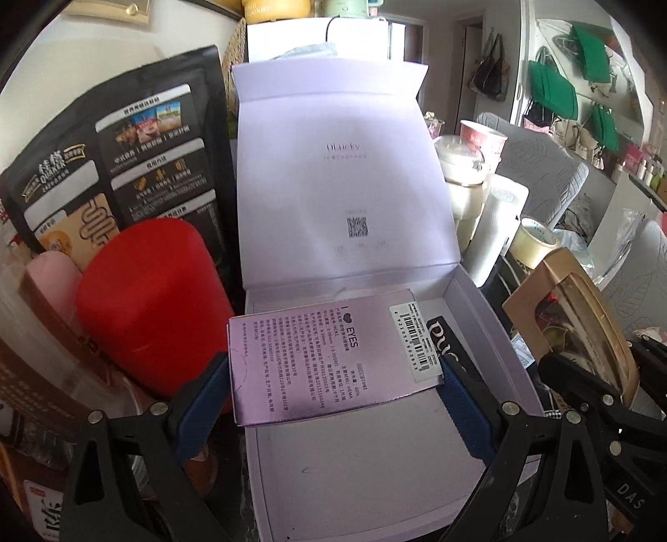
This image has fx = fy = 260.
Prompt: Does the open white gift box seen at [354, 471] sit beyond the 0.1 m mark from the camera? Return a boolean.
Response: true

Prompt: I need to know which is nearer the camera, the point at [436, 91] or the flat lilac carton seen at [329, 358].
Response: The flat lilac carton seen at [329, 358] sits closer.

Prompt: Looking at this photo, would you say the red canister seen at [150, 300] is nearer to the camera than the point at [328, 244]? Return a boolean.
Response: true

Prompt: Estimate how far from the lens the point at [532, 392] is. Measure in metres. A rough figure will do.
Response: 0.15 m from the camera.

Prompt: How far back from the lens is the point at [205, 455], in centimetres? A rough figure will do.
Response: 15 cm or so.

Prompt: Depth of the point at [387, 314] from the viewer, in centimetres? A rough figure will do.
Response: About 11 cm from the camera.

